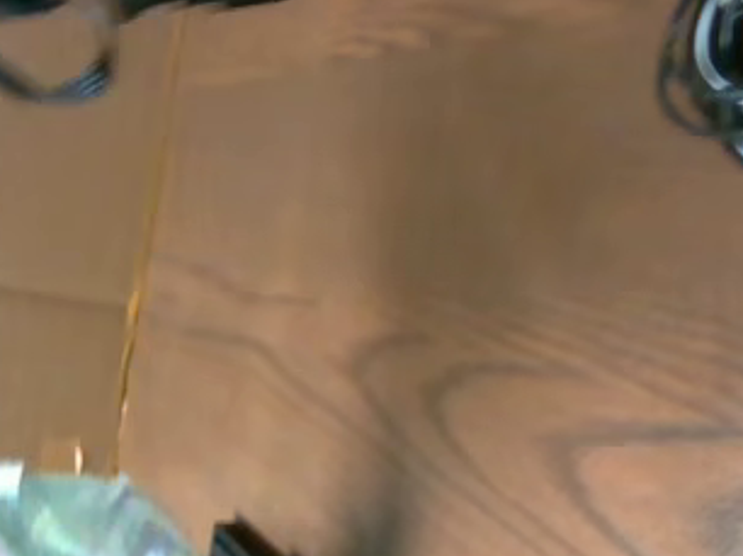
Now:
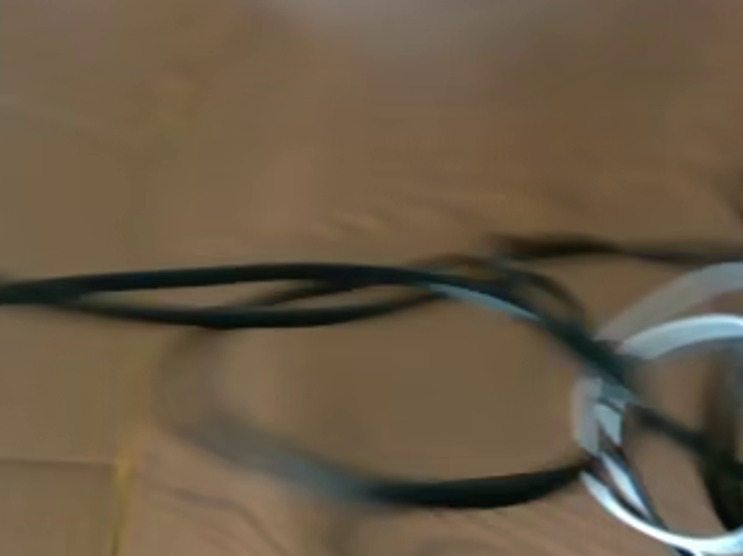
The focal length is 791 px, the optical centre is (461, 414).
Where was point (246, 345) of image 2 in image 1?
[269, 177]
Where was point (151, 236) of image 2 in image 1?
[171, 67]
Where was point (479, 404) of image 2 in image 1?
[517, 223]
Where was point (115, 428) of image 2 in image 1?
[127, 267]
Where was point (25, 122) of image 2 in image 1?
out of view
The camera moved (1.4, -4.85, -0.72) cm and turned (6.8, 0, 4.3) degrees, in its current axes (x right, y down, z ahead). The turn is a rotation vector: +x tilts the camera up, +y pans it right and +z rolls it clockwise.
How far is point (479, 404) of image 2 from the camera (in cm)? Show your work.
In image 1: (517, 223)
Lens distortion: small
Corrected for the turn = (517, 223) rotated by (-6.8, 0, -4.3) degrees = (505, 316)
Disparity in y = 316 - 404 = -88 px
Pixels from centre = 316 - 414 = -98 px
Depth = (focal length × move down - pixels from centre × move ahead) / disparity = (791 × (-4.85) - (-98) × (-0.72)) / (-88) = (-3836.35 - 70.56) / (-88) = -3906.91 / (-88) = 44.4 cm
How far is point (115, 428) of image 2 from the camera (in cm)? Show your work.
In image 1: (127, 267)
Lens distortion: small
Corrected for the turn = (127, 267) rotated by (-6.8, 0, -4.3) degrees = (125, 387)
Disparity in y = 387 - 428 = -41 px
Pixels from centre = 387 - 414 = -27 px
Depth = (focal length × move down - pixels from centre × move ahead) / disparity = (791 × (-4.85) - (-27) × (-0.72)) / (-41) = (-3836.35 - 19.44) / (-41) = -3855.79 / (-41) = 94.0 cm
